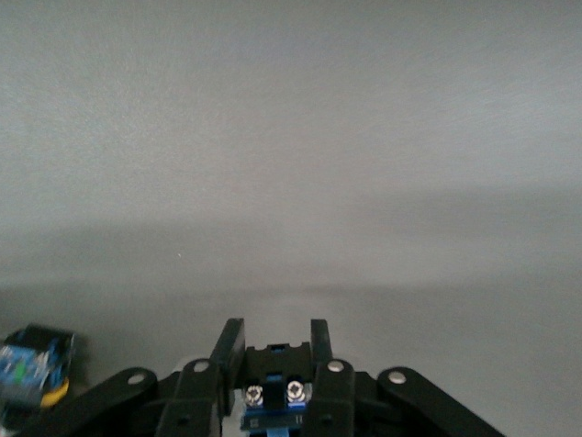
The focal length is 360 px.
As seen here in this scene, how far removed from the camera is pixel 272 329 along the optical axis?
9.73 inches

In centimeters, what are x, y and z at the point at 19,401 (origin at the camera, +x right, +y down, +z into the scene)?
(-17.5, 11.8, 22.8)

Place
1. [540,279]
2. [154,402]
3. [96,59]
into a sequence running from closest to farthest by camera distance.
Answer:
[154,402]
[96,59]
[540,279]

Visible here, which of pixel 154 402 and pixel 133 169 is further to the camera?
pixel 133 169

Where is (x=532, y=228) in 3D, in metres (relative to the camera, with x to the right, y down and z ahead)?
(0.160, 0.006, 0.232)

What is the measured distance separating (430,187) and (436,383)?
0.14 metres

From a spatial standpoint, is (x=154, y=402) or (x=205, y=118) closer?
(x=154, y=402)

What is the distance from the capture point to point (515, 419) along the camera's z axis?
25.7 cm

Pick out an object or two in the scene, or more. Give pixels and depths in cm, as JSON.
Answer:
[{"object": "yellow button", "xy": [55, 394], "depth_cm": 23.5}]

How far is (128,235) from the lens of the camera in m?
0.24

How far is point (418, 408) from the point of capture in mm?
95

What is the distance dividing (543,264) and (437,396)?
0.19 metres

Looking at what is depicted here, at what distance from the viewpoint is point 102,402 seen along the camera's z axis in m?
0.10

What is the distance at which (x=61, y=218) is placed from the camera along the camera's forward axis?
0.773ft

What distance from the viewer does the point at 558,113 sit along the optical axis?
21.9 cm

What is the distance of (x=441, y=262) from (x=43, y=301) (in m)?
0.28

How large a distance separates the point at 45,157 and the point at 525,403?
374 millimetres

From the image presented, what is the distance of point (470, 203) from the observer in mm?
230
